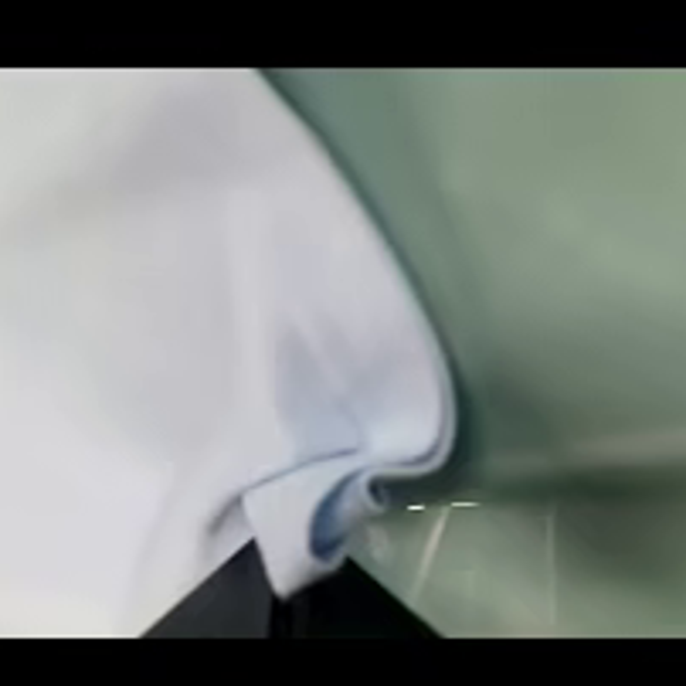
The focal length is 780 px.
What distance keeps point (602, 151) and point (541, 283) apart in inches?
0.89

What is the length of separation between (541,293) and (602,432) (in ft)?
0.093

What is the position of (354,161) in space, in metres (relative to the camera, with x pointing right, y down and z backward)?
(0.002, -0.030, -0.130)

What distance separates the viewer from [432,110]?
120 millimetres

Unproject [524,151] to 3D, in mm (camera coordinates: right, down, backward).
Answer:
(26, -28, -117)

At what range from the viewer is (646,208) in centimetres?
11.4

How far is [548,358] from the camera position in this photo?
5.27 inches

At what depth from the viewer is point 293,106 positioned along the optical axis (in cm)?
13.0

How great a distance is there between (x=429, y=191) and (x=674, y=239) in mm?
36

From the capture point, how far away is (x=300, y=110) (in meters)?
0.129

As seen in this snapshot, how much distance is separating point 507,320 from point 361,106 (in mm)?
42

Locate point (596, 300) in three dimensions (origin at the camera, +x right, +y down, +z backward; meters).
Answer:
(0.039, -0.006, -0.125)

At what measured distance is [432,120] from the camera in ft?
0.396

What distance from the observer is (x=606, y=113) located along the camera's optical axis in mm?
110

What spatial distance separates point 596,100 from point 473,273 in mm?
32

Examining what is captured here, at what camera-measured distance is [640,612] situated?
157mm

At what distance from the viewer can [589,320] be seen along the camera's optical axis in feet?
0.417
